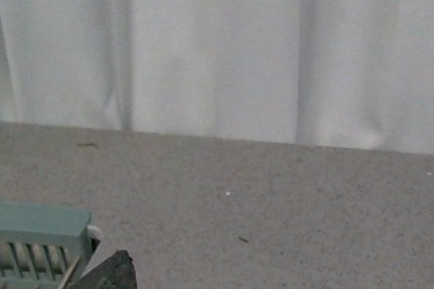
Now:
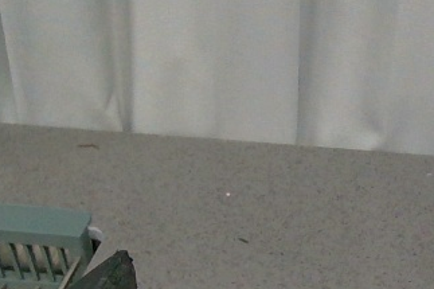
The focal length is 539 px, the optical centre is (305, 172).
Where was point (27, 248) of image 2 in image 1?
[26, 247]
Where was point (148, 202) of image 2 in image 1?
[148, 201]
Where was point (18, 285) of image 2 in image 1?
[17, 284]
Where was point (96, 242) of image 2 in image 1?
[95, 241]
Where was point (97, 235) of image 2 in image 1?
[96, 235]
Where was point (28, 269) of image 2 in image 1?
[28, 268]
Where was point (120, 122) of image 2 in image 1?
[119, 121]
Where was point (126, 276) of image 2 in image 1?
on the gripper
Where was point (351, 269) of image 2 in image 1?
[351, 268]
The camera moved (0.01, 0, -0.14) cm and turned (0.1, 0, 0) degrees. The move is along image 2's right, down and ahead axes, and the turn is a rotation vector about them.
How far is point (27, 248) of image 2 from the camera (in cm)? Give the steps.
In image 1: (26, 247)
Lens distortion: small
Corrected for the turn = (26, 247) rotated by (-0.1, 0, 0) degrees = (26, 248)
Disparity in x = 26 − 27 = -1 px, too small to triangulate
Depth by eye ≈ 49.5 cm
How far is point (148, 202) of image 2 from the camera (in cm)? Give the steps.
In image 1: (148, 201)
Lens distortion: small
Corrected for the turn = (148, 201) rotated by (-0.1, 0, 0) degrees = (148, 202)
Disparity in x = 148 − 148 = 0 px, too small to triangulate
Depth by eye ≈ 55.2 cm
